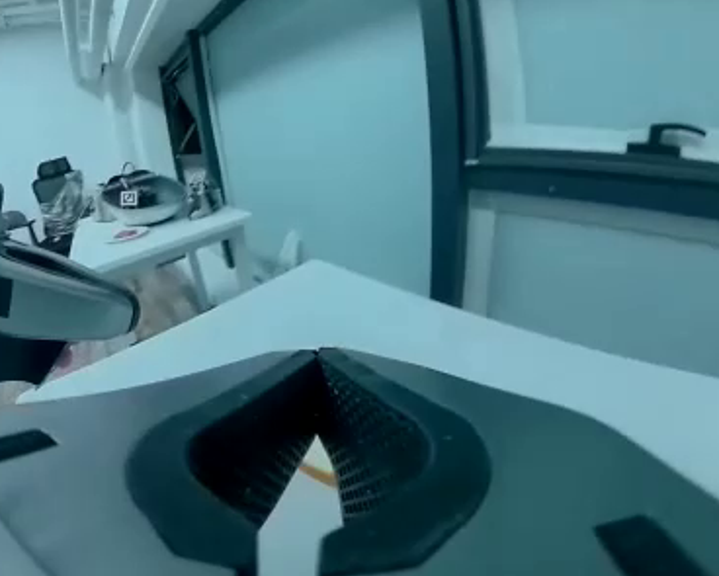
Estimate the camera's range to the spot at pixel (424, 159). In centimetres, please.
Approximately 82.4 centimetres
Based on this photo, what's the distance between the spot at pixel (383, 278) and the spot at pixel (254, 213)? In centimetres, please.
Approximately 98.2 centimetres
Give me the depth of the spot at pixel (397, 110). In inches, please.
Approximately 31.3 inches
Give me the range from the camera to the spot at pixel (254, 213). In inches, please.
Approximately 66.6 inches
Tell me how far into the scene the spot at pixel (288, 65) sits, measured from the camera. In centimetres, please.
Approximately 97.6 centimetres
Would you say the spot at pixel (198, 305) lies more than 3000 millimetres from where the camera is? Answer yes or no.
No
